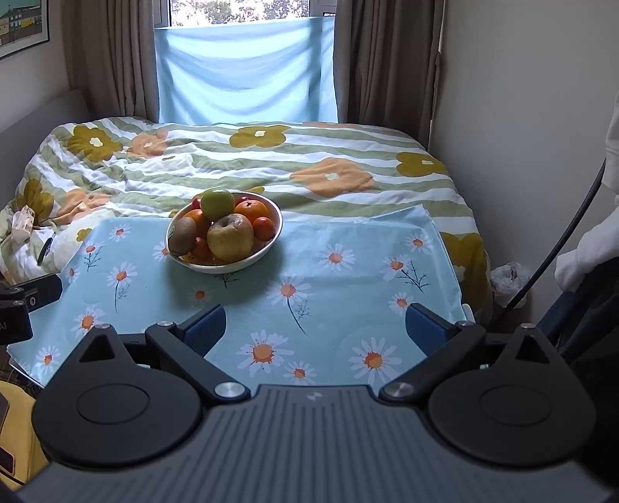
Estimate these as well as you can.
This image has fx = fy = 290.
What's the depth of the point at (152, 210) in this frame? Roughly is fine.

87 cm

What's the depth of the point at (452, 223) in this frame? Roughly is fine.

78 cm

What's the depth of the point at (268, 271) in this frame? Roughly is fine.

44 cm

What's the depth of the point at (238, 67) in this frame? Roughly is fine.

145 cm

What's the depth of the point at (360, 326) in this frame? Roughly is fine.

37 cm

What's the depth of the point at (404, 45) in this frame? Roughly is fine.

122 cm

